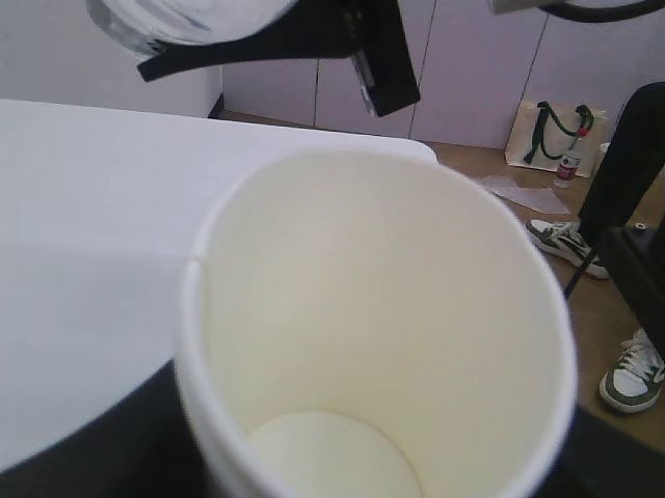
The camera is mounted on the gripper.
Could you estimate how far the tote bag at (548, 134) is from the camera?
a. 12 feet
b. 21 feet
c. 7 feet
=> c
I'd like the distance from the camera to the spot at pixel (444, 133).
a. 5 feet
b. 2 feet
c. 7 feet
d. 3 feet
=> c
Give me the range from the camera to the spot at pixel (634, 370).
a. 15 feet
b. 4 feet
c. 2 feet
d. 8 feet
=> b
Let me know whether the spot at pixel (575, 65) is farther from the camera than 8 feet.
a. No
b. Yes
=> a
